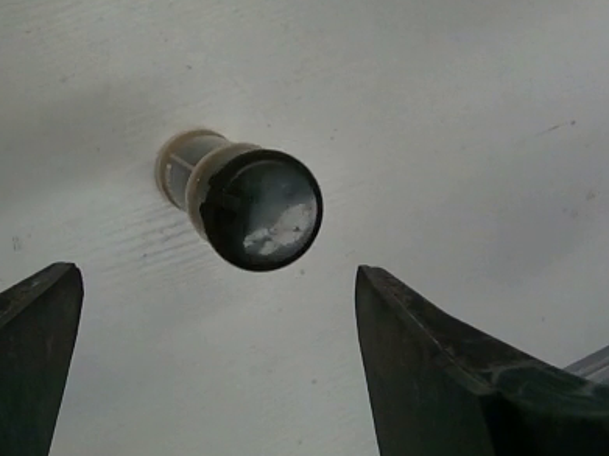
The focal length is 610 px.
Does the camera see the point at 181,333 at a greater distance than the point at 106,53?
Yes
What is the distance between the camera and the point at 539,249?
The distance between the lens and the point at 539,249 is 38.5 centimeters.
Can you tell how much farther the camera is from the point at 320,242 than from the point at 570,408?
The camera's distance to the point at 320,242 is greater than its distance to the point at 570,408 by 26.2 centimeters.
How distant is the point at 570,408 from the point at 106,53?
Measured point to point, the point at 106,53 and the point at 570,408 are 25.1 centimeters apart.
